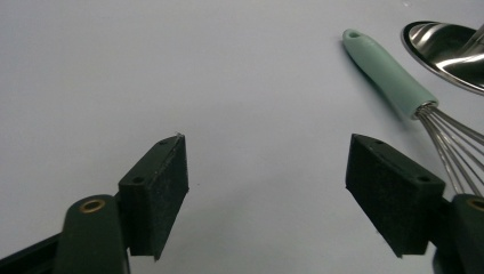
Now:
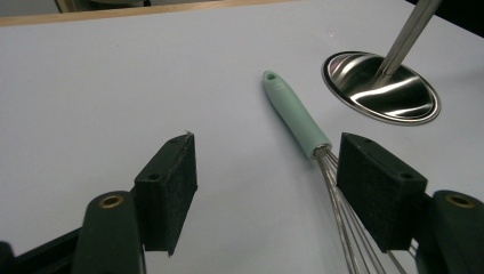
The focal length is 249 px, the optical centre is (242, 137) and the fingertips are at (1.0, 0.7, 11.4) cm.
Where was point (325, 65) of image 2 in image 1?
[406, 32]
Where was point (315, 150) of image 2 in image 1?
[419, 108]
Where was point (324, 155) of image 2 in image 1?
[430, 113]
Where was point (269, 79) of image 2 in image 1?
[353, 37]
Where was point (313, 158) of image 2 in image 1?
[414, 117]
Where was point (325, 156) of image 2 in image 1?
[432, 115]
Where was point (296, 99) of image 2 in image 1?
[387, 57]
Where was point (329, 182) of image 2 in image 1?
[440, 145]
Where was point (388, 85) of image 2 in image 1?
[481, 54]
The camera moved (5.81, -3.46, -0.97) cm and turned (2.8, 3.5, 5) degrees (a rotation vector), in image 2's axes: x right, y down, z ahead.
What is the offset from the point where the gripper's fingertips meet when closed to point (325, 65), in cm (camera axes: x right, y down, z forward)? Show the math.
In image 1: (406, 32)
Lens distortion: small
Without the rotation = (406, 32) rotated by (-2.8, -3.5, -5) degrees = (374, 37)
Shift in x = 374 - 325 = 49 px
Pixels from centre = 374 - 242 = 132 px
Depth = (focal length · move right - pixels from centre · move ahead) / shift = (249 · 5.81 - 132 · (-0.97)) / 49 = (1446.69 - (-128.04)) / 49 = 1574.73 / 49 = 32.1 cm
Right of the camera ≈ 10.9 cm
Down from the camera ≈ -9.3 cm
From the fingertips = (right, down, depth) - fingertips = (10.9, -9.3, 32.1) - (1.0, 0.7, 11.4) = (9.9, -10.0, 20.7) cm
Between the fingers? no
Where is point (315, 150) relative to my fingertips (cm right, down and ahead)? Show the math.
In image 1: (419, 108)
Lens distortion: small
Without the rotation = (419, 108) rotated by (-2.8, -3.5, -5) degrees = (394, 107)
Shift in x = 394 - 315 = 79 px
Pixels from centre = 394 - 242 = 152 px
Depth = (focal length · move right - pixels from centre · move ahead) / shift = (249 · 5.81 - 152 · (-0.97)) / 79 = (1446.69 - (-147.44)) / 79 = 1594.13 / 79 = 20.2 cm
Right of the camera = (x - centre x) · depth / focal length = (315 - 242) · 20.2 / 249 = 5.9 cm
Down from the camera = (y - centre y) · depth / focal length = (150 - 137) · 20.2 / 249 = 1.1 cm
From the fingertips = (right, down, depth) - fingertips = (5.9, 1.1, 20.2) - (1.0, 0.7, 11.4) = (4.9, 0.4, 8.8) cm
Between the fingers? no
